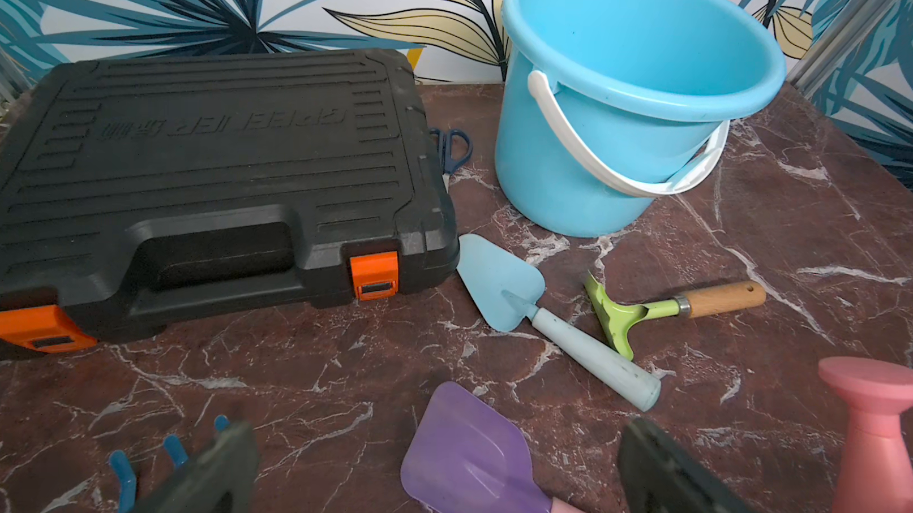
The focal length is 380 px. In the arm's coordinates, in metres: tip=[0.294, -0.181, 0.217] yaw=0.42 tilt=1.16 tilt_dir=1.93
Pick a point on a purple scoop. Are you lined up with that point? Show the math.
Purple scoop: at (466, 469)
Where the gripper would land if lowered vertically: (396, 510)
Gap right in the image ≈ 0.047 m
Gap up in the image ≈ 0.022 m
Image right, in the arm's axes = (cos(yaw), sin(yaw)) = (cos(0.42), sin(0.42)) = (0.913, 0.408)
Image up, in the arm's axes = (-sin(yaw), cos(yaw)) = (-0.408, 0.913)
Move = gap right × image right + gap up × image up = 0.047 × (0.913, 0.408) + 0.022 × (-0.408, 0.913) = (0.034, 0.039) m
New position = tip + move = (0.294, -0.181) + (0.034, 0.039) = (0.328, -0.142) m
Distance to move = √(0.034² + 0.039²) = 0.052 m
Lined up (within 0.02 m)? 0.052 ≥ 0.02, so no
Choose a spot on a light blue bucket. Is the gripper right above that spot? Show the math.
Light blue bucket: at (639, 61)
Where the gripper would land if lowered vertically: (396, 510)
Gap right in the image ≈ 0.226 m
Gap up in the image ≈ 0.352 m
Image right, in the arm's axes = (cos(yaw), sin(yaw)) = (cos(0.42), sin(0.42)) = (0.913, 0.408)
Image up, in the arm's axes = (-sin(yaw), cos(yaw)) = (-0.408, 0.913)
Move = gap right × image right + gap up × image up = 0.226 × (0.913, 0.408) + 0.352 × (-0.408, 0.913) = (0.063, 0.414) m
New position = tip + move = (0.294, -0.181) + (0.063, 0.414) = (0.357, 0.233) m
Distance to move = √(0.063² + 0.414²) = 0.419 m
Lined up (within 0.02 m)? 0.419 ≥ 0.02, so no
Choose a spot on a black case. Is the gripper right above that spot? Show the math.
Black case: at (187, 188)
Where the gripper would land if lowered vertically: (396, 510)
Gap right in the image ≈ -0.181 m
Gap up in the image ≈ 0.189 m
Image right, in the arm's axes = (cos(yaw), sin(yaw)) = (cos(0.42), sin(0.42)) = (0.913, 0.408)
Image up, in the arm's axes = (-sin(yaw), cos(yaw)) = (-0.408, 0.913)
Move = gap right × image right + gap up × image up = -0.181 × (0.913, 0.408) + 0.189 × (-0.408, 0.913) = (-0.242, 0.099) m
New position = tip + move = (0.294, -0.181) + (-0.242, 0.099) = (0.052, -0.082) m
Distance to move = √((-0.242)² + 0.099²) = 0.261 m
Lined up (within 0.02 m)? 0.261 ≥ 0.02, so no
